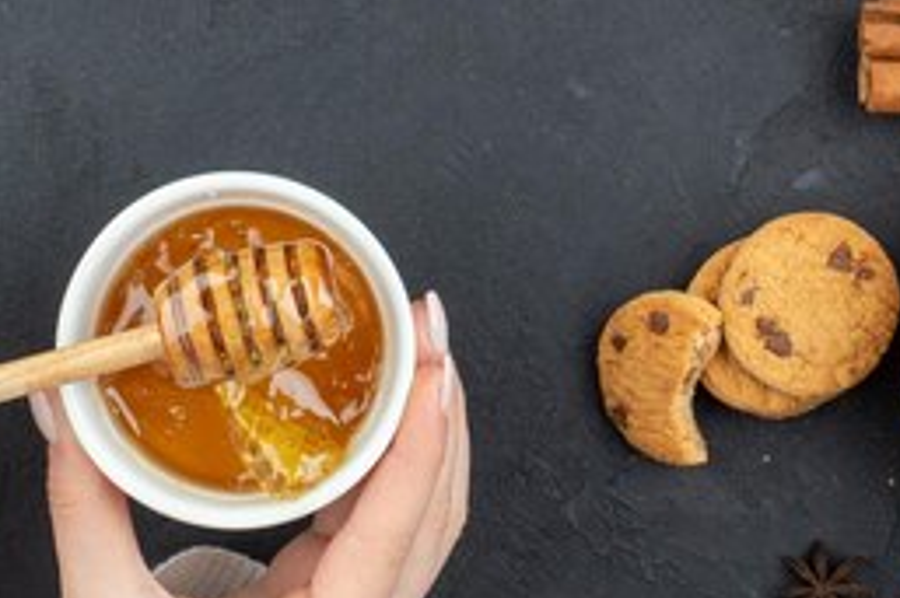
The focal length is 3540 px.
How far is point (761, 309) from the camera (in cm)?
92.5
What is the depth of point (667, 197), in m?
0.964
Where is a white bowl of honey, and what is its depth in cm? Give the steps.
Pixel: (239, 417)
Endpoints: (190, 176), (281, 522)
Size in the image = sqrt((281 - 190)^2 + (522 - 176)^2) = 358 px
Physical size: about 8.7 cm
Depth = focal length * physical size / size in the image = 3540 * 8.7 / 358 = 86.0 cm
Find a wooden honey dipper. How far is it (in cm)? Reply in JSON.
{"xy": [183, 340], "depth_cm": 81.2}
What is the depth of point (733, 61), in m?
0.965
